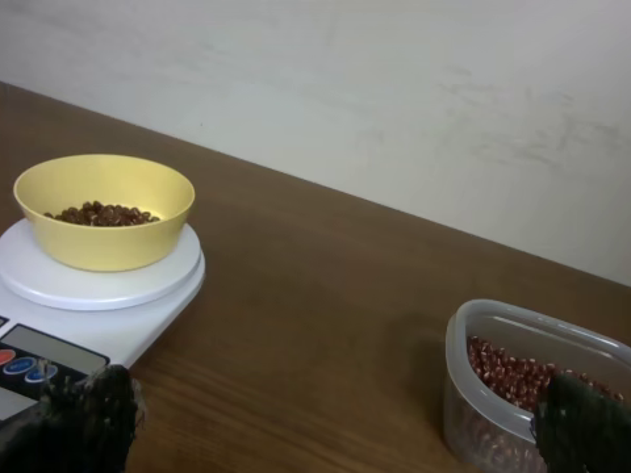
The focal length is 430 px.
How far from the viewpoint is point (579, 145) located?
0.520 meters

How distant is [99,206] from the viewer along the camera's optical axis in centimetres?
36.9

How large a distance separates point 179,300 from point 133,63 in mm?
469

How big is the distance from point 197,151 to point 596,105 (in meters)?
0.542

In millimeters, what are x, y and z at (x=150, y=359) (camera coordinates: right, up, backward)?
(-116, -87, -308)

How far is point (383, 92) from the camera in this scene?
1.850ft

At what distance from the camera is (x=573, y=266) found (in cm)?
58.6

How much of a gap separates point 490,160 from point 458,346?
0.365m

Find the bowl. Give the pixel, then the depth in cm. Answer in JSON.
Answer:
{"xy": [104, 208], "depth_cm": 36.9}

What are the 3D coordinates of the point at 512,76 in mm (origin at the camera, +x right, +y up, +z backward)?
(244, 198, -512)

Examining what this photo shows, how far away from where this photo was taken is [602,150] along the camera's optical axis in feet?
1.687

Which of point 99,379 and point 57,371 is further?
point 57,371

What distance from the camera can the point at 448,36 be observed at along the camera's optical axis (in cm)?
51.4

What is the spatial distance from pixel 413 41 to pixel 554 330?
0.388 metres

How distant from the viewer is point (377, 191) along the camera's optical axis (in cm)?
62.4

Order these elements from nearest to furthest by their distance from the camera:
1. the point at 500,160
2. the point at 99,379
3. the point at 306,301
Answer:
the point at 99,379 → the point at 306,301 → the point at 500,160

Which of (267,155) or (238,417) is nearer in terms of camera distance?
(238,417)

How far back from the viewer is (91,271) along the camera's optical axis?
1.028ft
